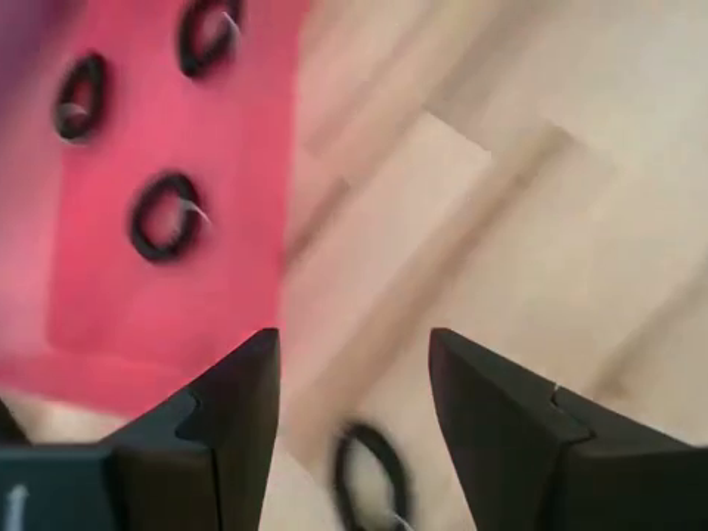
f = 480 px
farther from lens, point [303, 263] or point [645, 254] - Point [303, 263]
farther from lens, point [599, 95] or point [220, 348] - Point [220, 348]
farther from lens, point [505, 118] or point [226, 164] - Point [226, 164]
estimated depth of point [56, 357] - 283 mm
